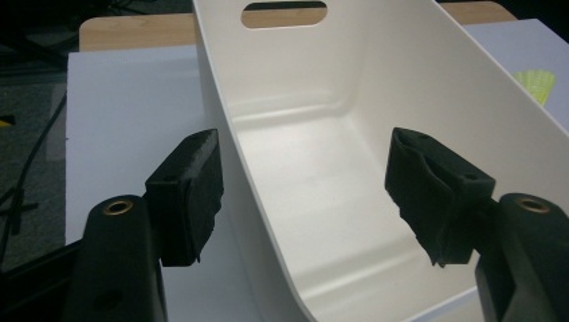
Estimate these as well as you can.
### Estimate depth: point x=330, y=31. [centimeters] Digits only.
29.2

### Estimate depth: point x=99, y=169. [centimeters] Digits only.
26.3

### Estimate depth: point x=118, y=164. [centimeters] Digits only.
26.8

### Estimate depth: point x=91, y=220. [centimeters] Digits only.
6.7

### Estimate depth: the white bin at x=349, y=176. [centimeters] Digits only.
29.8

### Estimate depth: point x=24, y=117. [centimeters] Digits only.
103.0

